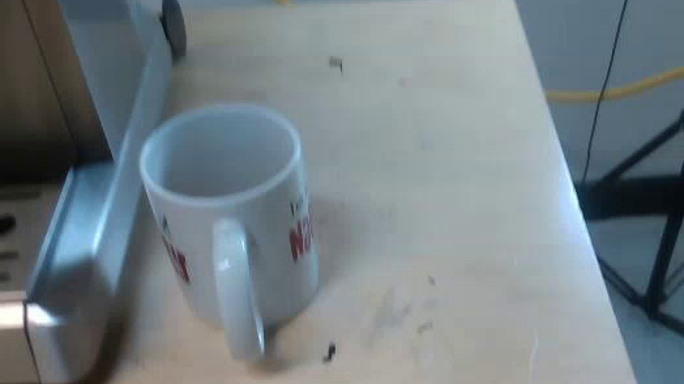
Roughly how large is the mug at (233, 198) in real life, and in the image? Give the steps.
Real size: about 12.4 cm
Edge pixels: (204, 107), (273, 322)
Size in the image = sqrt((273 - 204)^2 + (322 - 107)^2) = 226 px
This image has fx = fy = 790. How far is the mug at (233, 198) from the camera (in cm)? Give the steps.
Distance from the camera = focal length * real size / size in the image = 790 * 12.4 / 226 = 43.3 cm
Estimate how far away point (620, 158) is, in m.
1.43
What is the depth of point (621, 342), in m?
0.44
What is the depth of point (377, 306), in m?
0.47
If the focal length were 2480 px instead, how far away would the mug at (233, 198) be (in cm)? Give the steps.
Distance from the camera = focal length * real size / size in the image = 2480 * 12.4 / 226 = 136.1 cm
